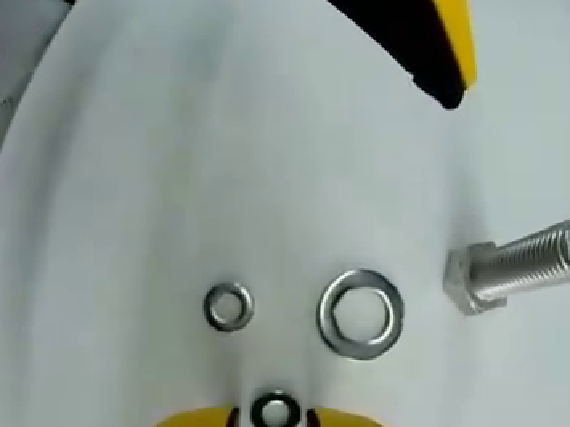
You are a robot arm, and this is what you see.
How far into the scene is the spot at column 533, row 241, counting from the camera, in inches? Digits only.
3.4
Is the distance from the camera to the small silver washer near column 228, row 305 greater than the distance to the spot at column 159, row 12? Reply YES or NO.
NO
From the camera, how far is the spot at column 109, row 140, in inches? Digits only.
5.7
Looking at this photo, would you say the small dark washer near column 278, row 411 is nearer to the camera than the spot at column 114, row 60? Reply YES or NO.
YES
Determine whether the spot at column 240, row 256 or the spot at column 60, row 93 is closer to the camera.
spot at column 240, row 256
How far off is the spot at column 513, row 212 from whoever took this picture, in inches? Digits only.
5.7
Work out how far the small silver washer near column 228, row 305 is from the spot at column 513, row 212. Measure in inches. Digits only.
5.6
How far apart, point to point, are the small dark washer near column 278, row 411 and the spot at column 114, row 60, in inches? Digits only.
7.7
